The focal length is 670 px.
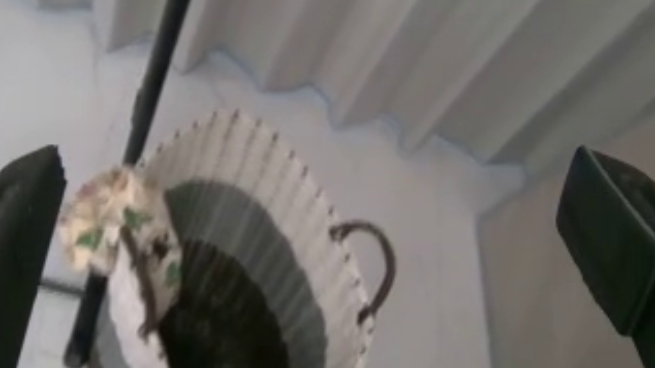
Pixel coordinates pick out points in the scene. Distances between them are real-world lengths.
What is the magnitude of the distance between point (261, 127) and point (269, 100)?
61.3 cm

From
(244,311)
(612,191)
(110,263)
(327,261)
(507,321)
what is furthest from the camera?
(507,321)

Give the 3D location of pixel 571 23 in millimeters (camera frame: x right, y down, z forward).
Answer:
(513, -341, 1469)

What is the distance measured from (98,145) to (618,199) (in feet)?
4.386

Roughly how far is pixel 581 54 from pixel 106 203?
3.729 feet

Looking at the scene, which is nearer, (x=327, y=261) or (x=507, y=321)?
(x=327, y=261)

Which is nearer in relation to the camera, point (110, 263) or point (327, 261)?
point (110, 263)

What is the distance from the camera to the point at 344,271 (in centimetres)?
94.0

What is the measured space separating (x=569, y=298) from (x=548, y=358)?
0.415ft

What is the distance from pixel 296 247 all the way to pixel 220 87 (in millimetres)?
665

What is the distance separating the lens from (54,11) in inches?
59.33

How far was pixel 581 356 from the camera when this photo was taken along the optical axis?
130.9cm

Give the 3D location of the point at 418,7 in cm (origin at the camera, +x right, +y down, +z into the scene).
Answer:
(18.0, -35.9, 137.6)

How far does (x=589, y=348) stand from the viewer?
1296 mm

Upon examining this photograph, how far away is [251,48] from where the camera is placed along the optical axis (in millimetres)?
1590

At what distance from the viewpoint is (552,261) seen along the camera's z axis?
1.456 meters

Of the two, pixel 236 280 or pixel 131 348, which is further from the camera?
pixel 236 280

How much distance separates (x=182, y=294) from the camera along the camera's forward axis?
4.003ft

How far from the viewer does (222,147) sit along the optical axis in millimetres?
1035

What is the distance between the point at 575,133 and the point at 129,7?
1.113 m

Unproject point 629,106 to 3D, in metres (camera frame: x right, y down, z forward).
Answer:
(0.689, -0.179, 1.604)

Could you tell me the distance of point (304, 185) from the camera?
99.3 cm

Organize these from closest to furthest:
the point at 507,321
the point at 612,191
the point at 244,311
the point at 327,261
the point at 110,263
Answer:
the point at 612,191 < the point at 110,263 < the point at 327,261 < the point at 244,311 < the point at 507,321
